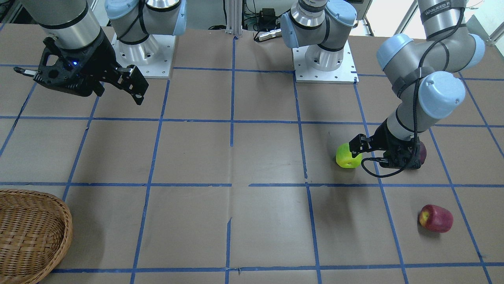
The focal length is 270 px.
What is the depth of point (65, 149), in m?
0.88
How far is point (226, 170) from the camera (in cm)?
87.4
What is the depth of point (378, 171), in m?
0.90
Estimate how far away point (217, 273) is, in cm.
72.3
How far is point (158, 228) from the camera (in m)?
0.78
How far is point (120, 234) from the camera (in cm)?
76.5
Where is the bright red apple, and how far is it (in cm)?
(435, 218), 76.2 cm
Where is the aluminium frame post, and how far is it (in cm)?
(234, 7), 109.0 cm
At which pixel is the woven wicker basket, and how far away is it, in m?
(36, 228), 0.743 m
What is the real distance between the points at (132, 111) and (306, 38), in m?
0.65
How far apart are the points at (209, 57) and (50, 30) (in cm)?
75.7
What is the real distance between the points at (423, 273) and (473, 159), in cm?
46.1
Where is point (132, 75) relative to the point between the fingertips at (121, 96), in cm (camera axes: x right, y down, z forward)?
6.6, -2.0, -9.6
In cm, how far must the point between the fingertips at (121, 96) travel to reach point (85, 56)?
16.1
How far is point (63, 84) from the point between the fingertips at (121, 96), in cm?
18.0
